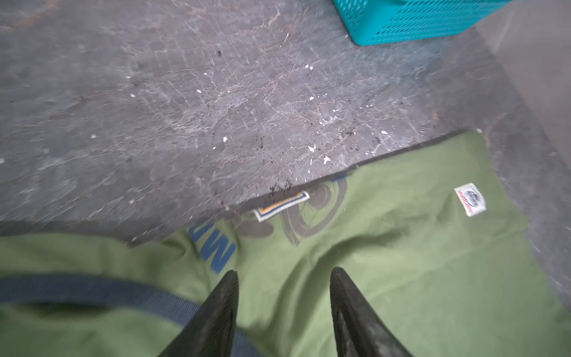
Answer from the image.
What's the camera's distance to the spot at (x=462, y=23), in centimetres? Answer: 37.7cm.
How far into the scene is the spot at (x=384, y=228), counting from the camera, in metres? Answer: That's 0.261m.
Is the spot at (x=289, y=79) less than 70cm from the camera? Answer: Yes.
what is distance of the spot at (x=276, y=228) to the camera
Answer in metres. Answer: I'd say 0.230m.
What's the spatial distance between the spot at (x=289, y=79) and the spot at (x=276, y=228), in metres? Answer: Approximately 0.210m.
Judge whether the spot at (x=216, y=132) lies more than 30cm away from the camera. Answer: No.
